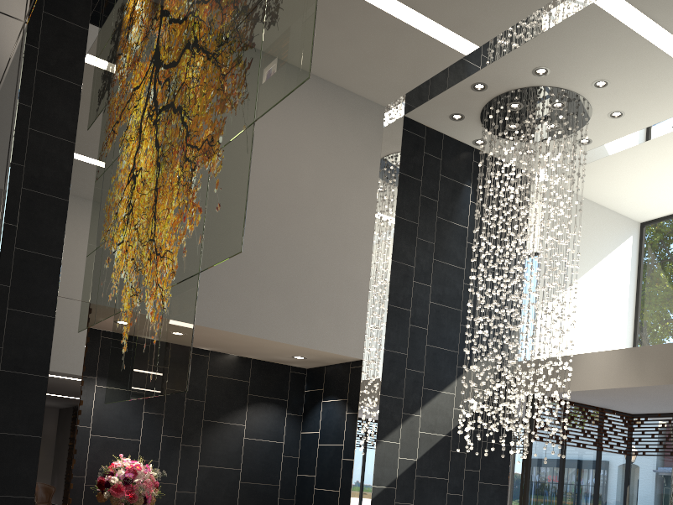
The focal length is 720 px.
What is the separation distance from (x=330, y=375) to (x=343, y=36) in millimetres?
3791

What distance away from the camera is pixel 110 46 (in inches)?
236

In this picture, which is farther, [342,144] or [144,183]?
[342,144]

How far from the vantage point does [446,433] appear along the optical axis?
911cm

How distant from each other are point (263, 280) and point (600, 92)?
4354 millimetres

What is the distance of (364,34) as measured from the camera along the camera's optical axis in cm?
829

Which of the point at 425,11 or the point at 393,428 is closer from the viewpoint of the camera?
the point at 425,11

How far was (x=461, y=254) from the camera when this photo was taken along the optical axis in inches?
388

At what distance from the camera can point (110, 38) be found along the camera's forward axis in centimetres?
605

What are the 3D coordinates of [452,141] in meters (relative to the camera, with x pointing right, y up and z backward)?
(1.52, 1.40, -10.14)

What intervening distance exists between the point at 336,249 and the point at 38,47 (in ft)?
11.7

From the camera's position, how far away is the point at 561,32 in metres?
7.94

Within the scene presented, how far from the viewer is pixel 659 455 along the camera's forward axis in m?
10.5

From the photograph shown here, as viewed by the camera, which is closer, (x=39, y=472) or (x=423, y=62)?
(x=39, y=472)

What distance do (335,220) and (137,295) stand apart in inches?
186

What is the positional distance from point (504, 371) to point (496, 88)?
325 centimetres

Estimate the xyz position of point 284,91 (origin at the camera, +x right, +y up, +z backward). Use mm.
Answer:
(-204, 614, -3113)

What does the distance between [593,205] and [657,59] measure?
145 inches

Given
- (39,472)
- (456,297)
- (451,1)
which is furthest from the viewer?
(456,297)

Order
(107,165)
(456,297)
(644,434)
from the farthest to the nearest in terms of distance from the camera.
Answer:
(644,434), (456,297), (107,165)

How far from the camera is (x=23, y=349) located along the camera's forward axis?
6.57m

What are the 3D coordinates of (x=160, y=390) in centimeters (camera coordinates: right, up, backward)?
(-89, -69, -362)

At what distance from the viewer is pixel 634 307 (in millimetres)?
11787
